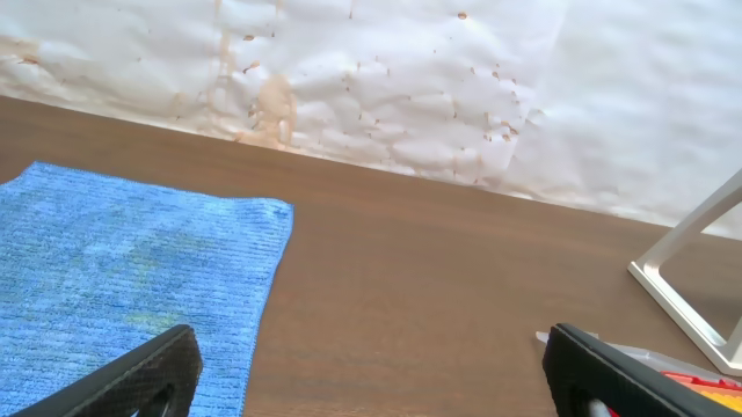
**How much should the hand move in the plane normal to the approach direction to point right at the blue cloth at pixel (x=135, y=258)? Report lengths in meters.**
Left by 0.217 m, down by 0.114 m.

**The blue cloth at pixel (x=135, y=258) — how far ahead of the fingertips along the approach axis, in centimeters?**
19.5 cm.

